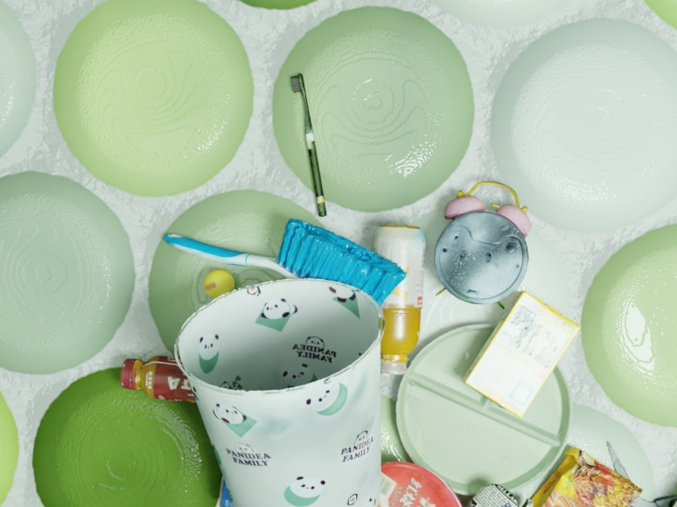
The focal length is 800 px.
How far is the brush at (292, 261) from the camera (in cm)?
100.5
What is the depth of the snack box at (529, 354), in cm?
101.8
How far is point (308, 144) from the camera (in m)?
1.03
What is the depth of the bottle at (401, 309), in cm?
102.5
